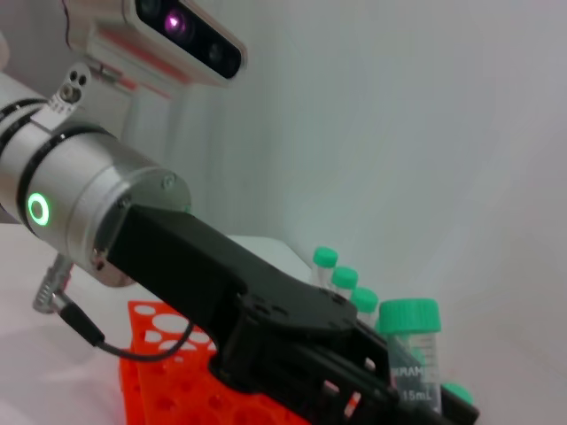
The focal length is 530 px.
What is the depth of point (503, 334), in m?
0.476
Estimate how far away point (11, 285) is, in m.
0.513
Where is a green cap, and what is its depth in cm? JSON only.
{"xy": [325, 257], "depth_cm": 46.3}
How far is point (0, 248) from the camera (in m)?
0.567
